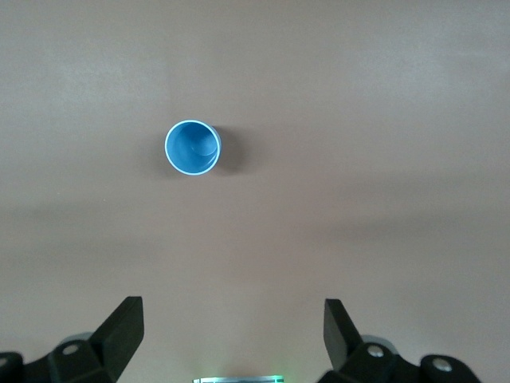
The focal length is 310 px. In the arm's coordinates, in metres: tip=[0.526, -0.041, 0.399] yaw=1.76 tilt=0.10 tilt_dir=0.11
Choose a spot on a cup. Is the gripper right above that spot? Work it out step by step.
Cup: pixel (192, 143)
Spot straight below the gripper: (250, 178)
Offset right in the picture ≈ -0.100 m
Offset up in the picture ≈ 0.064 m
Picture right, in the arm's axes = (cos(yaw), sin(yaw)) = (cos(1.76), sin(1.76)) = (-0.188, 0.982)
Picture up, in the arm's axes = (-sin(yaw), cos(yaw)) = (-0.982, -0.188)
Move = offset right × picture right + offset up × picture up = -0.100 × (-0.188, 0.982) + 0.064 × (-0.982, -0.188) = (-0.044, -0.110) m
New position = tip + move = (0.526, -0.041) + (-0.044, -0.110) = (0.482, -0.151) m
Distance to move = √((-0.044)² + (-0.110)²) = 0.118 m
Lined up (within 0.02 m)? 0.118 ≥ 0.02, so no
